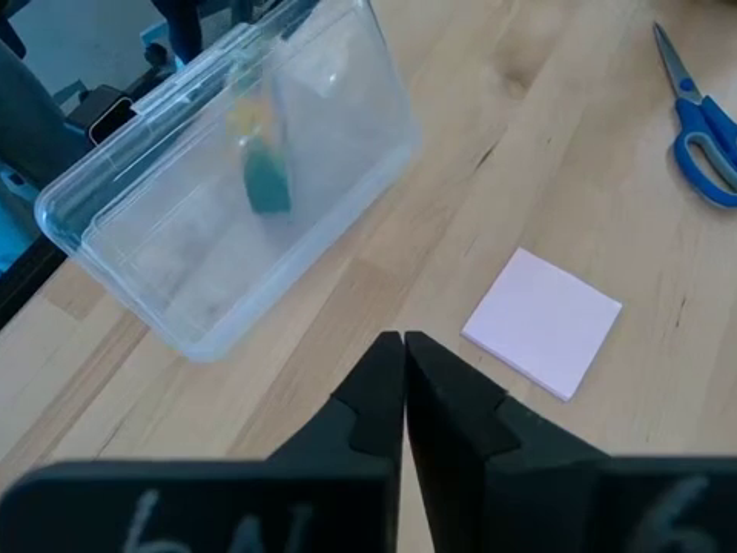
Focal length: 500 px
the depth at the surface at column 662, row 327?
roughly 0.327m
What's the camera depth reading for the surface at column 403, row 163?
roughly 0.388m
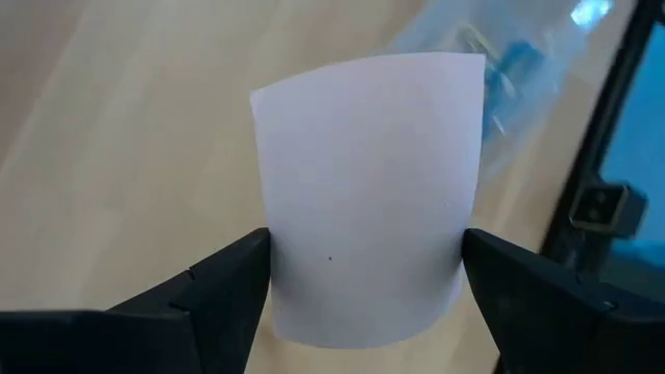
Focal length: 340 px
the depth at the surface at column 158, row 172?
roughly 0.285m
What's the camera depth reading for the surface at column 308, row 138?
roughly 0.091m
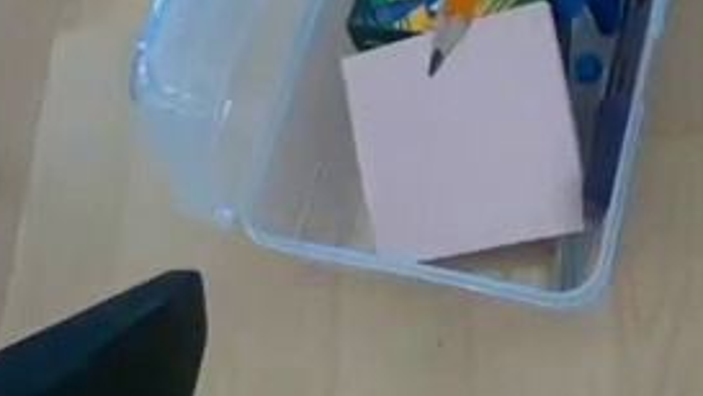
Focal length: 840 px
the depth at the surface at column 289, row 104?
roughly 0.336m
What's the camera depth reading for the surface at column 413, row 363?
roughly 0.286m
